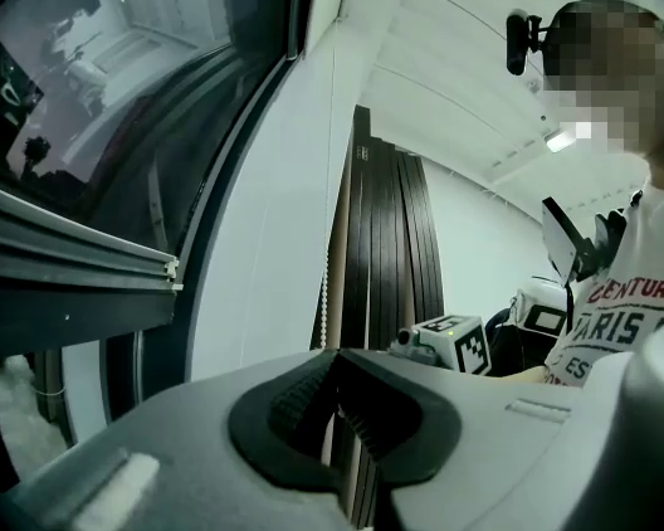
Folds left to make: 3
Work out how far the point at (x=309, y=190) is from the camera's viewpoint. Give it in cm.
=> 42.3
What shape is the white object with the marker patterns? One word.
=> Cube
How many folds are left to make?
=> There are 3 folds left to make.
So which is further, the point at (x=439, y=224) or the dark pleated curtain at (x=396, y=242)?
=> point at (x=439, y=224)
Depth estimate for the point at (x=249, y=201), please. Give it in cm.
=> 39.3
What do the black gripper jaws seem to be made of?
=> Rubber or soft plastic
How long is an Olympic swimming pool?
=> 50 metres
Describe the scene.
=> A gripper with black jaws is in the foreground of a room with pale walls and ceiling. A dark-framed window is on the left, and tall dark vertical strips stand in the middle. On the right is a person in a white printed shirt, near a device with black-and-white marker patterns.
